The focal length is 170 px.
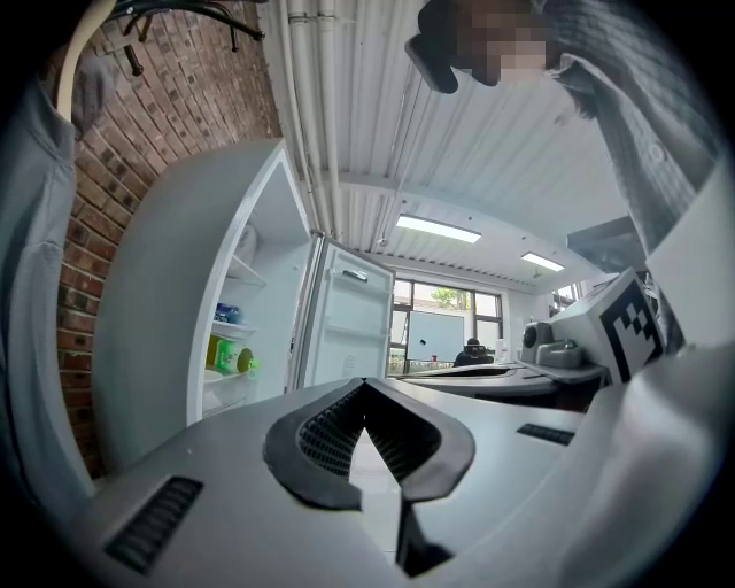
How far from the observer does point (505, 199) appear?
196.0 centimetres

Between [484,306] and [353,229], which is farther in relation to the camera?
[484,306]

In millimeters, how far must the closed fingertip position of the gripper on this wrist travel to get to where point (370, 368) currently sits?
805

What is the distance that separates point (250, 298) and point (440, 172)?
2.415 m

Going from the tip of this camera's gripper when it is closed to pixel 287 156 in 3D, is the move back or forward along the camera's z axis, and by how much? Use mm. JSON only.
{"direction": "forward", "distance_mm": 282}

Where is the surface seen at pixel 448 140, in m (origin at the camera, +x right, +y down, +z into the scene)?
(0.893, -1.667, 1.418)

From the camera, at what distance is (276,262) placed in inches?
28.76

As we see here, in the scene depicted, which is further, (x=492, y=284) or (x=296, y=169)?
(x=492, y=284)

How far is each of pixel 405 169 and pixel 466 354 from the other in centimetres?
258.2

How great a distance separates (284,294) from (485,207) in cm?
287.4

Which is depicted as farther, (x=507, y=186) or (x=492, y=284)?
(x=492, y=284)

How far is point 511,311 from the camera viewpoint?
386.0cm

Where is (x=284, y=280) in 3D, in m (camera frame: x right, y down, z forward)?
(-0.361, -0.055, 0.719)

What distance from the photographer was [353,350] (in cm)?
79.3

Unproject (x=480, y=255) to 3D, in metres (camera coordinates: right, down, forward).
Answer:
(2.535, -0.840, 3.401)

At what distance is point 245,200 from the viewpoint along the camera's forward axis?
0.284 m

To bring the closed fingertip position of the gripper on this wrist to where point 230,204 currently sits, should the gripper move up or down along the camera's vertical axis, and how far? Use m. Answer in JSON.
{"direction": "up", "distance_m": 0.230}

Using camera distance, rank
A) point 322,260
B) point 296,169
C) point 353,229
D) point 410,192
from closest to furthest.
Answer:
1. point 322,260
2. point 296,169
3. point 410,192
4. point 353,229

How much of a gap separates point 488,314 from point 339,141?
15.853 ft

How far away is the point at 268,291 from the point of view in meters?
0.698

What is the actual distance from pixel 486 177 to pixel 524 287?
4.106 metres

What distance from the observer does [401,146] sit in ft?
5.231

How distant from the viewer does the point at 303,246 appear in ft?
2.521

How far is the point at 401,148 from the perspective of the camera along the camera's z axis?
162.5 centimetres

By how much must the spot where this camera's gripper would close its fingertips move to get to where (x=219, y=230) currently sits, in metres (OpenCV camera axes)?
(-0.278, -0.170, 0.143)

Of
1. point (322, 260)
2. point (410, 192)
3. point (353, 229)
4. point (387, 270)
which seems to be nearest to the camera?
point (322, 260)

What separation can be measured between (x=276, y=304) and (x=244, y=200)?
493 mm
